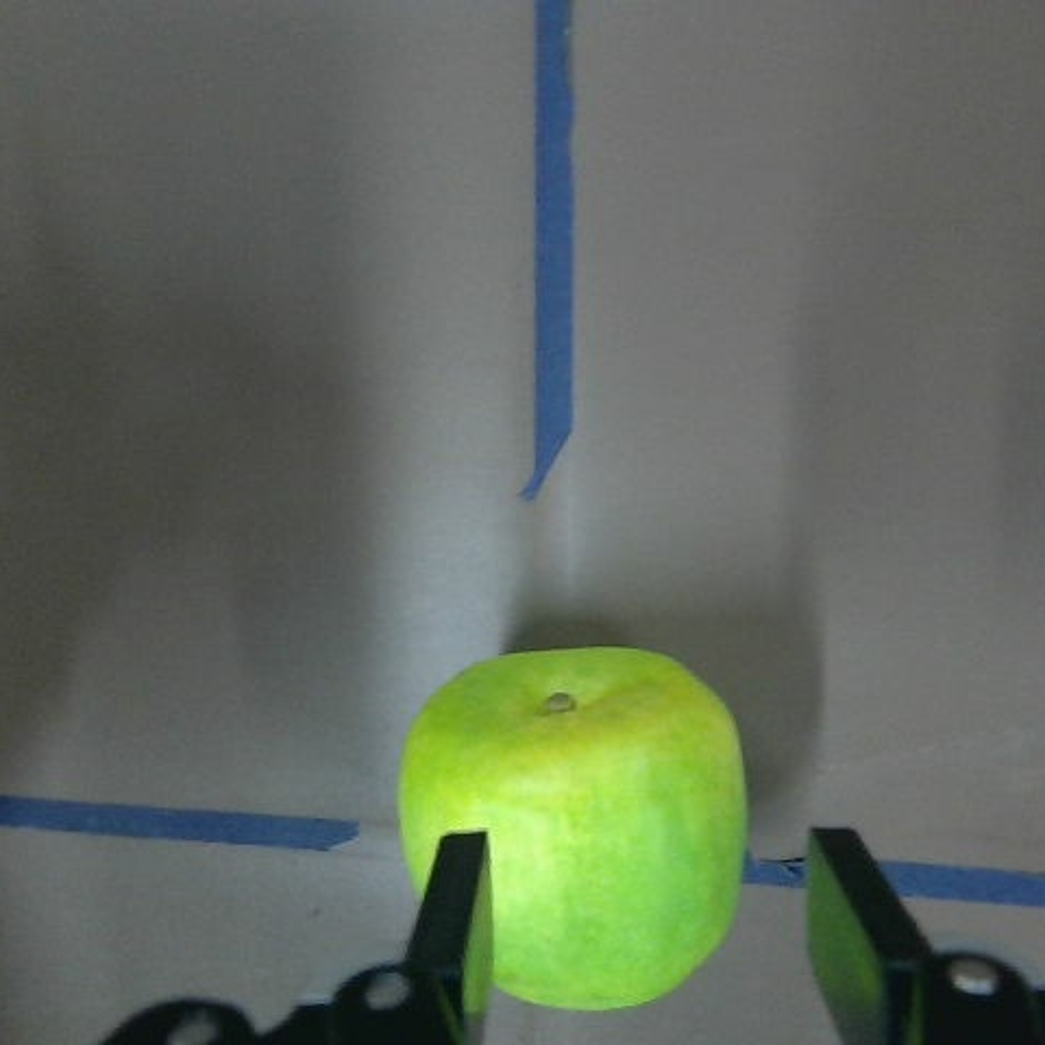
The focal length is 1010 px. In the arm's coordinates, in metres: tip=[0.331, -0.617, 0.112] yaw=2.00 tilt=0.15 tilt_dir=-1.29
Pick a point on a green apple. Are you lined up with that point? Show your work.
Green apple: at (595, 760)
Going straight down, the gripper lands at: (666, 771)
Error right in the picture: about -0.015 m
Error up in the picture: about 0.003 m
Picture right, in the arm's axes = (cos(yaw), sin(yaw)) = (cos(2.00), sin(2.00)) = (-0.416, 0.909)
Picture up, in the arm's axes = (-sin(yaw), cos(yaw)) = (-0.909, -0.416)
Move = error right * picture right + error up * picture up = -0.015 * (-0.416, 0.909) + 0.003 * (-0.909, -0.416) = (0.004, -0.015) m
Target = tip + move = (0.331, -0.617) + (0.004, -0.015) = (0.335, -0.632) m
Distance to move = sqrt(0.004^2 + (-0.015)^2) = 0.016 m
Lined up (within 0.02 m)? 0.016 < 0.02, so yes
